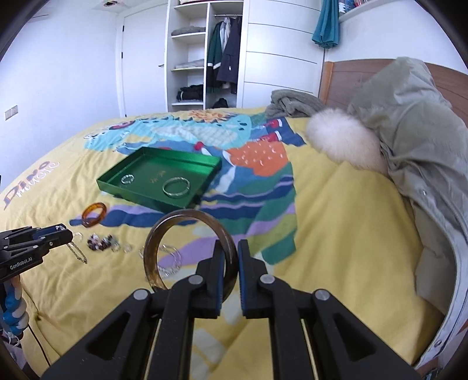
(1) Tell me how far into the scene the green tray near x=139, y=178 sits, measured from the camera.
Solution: Around 45.7cm
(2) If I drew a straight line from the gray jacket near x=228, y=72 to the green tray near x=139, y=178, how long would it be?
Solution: Around 138.8cm
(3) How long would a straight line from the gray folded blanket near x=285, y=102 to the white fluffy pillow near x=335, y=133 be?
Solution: Around 48.7cm
